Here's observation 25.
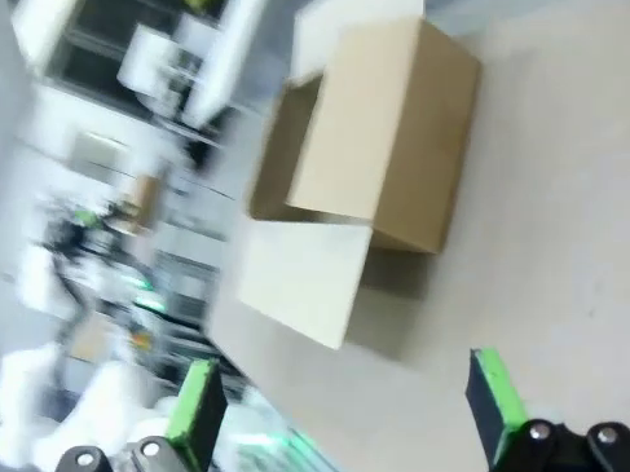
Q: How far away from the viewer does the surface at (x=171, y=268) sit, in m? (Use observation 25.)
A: 2.30m
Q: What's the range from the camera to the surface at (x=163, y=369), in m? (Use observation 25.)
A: 2.29m
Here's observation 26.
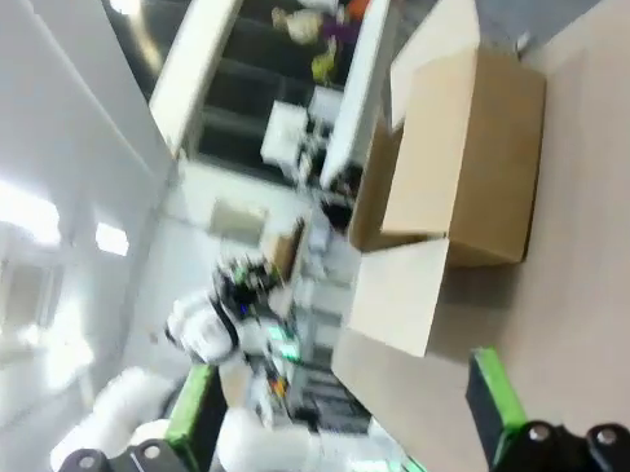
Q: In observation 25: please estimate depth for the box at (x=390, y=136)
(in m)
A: 0.47m
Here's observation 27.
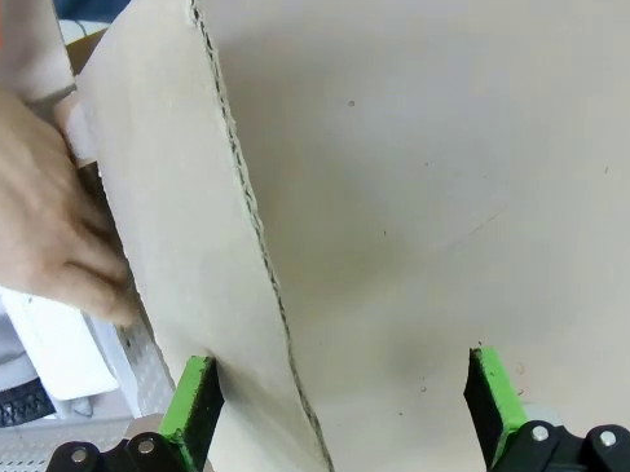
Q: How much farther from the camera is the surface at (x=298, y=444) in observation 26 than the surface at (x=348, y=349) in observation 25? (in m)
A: 0.33m
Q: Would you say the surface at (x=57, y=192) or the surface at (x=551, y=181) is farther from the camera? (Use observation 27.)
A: the surface at (x=551, y=181)
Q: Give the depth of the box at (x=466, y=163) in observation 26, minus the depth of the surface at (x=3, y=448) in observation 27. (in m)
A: 0.17m
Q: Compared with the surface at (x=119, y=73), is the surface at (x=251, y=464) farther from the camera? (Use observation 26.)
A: no
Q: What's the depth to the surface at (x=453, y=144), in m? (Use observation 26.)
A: 0.50m
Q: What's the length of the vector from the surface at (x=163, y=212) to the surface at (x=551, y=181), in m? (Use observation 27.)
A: 0.26m
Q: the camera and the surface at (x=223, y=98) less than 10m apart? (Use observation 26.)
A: yes
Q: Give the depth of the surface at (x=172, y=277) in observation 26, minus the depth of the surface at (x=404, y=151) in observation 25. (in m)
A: 5.16m
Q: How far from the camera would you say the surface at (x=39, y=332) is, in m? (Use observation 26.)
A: 3.11m
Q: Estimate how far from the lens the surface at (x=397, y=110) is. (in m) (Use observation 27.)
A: 0.28m
